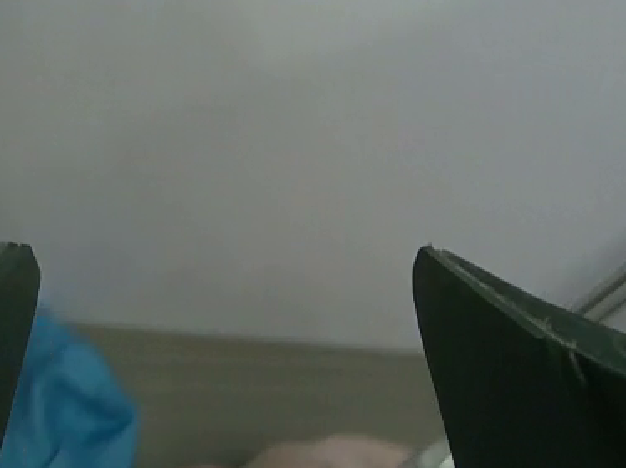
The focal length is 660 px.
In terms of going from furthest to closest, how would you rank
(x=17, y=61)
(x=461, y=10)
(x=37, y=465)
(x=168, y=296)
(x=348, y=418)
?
(x=348, y=418), (x=168, y=296), (x=37, y=465), (x=461, y=10), (x=17, y=61)

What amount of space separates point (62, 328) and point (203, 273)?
15.8cm

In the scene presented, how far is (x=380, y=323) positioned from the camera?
0.86 meters

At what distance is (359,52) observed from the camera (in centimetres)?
53.0

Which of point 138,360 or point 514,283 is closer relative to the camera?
point 138,360

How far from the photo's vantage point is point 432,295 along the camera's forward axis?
0.14 metres

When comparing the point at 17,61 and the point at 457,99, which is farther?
the point at 457,99

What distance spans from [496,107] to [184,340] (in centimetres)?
43.4

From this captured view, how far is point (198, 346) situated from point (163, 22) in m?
0.43

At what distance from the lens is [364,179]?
0.65 metres

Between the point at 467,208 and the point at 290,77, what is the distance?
27.3cm

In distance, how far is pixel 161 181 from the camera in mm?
594

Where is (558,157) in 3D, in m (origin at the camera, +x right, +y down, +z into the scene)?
(0.243, -0.077, 0.681)

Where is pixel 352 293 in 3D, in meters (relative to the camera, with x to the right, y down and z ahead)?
(0.045, 0.069, 0.797)

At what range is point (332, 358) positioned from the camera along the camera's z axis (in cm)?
86.6

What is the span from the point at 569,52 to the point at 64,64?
1.383 feet

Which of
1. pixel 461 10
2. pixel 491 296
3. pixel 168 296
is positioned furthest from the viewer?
pixel 168 296

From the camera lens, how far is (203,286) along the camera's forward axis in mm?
728

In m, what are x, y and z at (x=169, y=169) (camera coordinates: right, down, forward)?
(-0.130, -0.058, 0.585)

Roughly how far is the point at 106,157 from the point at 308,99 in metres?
0.18

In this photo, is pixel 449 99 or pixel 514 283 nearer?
pixel 449 99

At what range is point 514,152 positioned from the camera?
0.66 metres

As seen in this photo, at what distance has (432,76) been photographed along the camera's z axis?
566 mm
